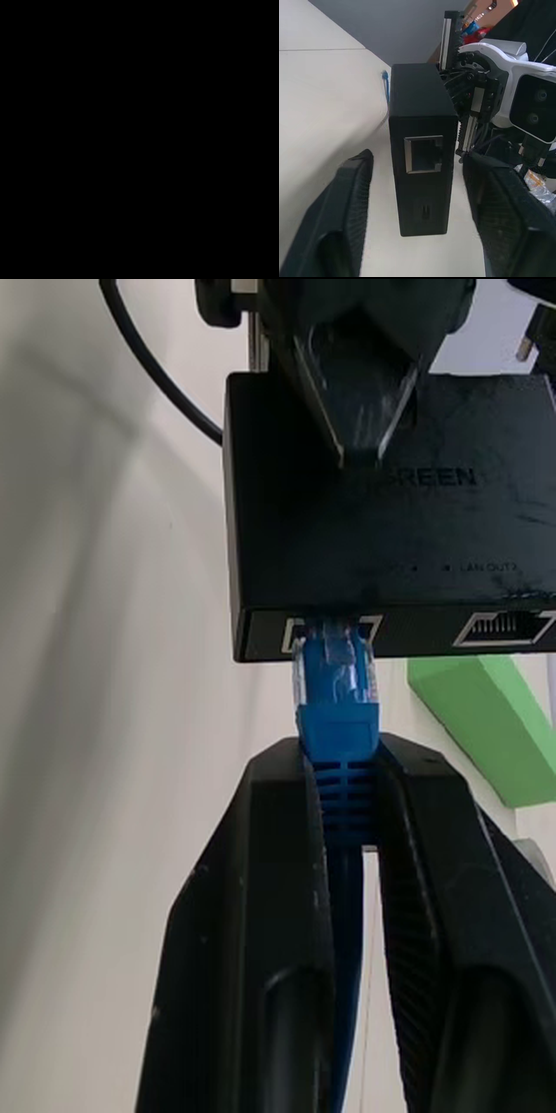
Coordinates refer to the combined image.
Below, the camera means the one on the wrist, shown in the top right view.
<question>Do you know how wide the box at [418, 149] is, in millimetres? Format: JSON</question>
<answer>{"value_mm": 24}</answer>
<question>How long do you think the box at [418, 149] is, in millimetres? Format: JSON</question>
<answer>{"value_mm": 88}</answer>
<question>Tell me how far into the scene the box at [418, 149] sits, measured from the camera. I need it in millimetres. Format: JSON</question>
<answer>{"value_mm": 87}</answer>
